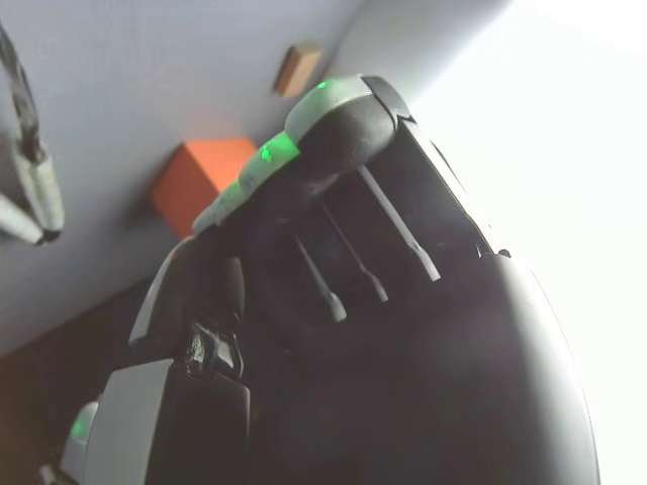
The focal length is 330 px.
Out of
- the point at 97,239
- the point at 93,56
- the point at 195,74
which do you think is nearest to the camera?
the point at 93,56

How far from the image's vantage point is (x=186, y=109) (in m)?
0.302

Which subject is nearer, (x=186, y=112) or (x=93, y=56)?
(x=93, y=56)

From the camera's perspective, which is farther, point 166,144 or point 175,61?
point 166,144

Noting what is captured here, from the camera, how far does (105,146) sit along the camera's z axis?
26.9 centimetres

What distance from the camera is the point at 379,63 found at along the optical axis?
379 mm

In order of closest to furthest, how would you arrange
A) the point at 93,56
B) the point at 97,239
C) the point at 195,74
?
1. the point at 93,56
2. the point at 195,74
3. the point at 97,239

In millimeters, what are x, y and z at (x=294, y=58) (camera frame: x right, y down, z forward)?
(-52, -202, 335)

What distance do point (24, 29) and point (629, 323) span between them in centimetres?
58.8

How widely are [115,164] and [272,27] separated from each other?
7.23 inches

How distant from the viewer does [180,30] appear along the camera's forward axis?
8.85 inches

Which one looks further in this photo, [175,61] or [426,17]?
[426,17]

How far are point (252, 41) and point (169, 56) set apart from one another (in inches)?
2.93

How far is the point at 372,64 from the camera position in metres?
0.383

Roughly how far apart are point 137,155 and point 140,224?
0.156m

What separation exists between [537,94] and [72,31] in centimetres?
38.5

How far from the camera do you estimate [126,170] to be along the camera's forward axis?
0.317 m

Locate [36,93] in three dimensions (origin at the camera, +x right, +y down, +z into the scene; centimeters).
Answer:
(-18.4, -9.8, 19.2)

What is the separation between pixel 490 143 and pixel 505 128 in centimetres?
2.1

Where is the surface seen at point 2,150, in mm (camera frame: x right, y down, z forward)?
(-222, -70, 208)

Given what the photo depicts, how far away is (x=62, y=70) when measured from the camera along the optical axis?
0.627 ft

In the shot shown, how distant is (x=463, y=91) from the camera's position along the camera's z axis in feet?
1.169

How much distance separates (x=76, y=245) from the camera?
1.205ft
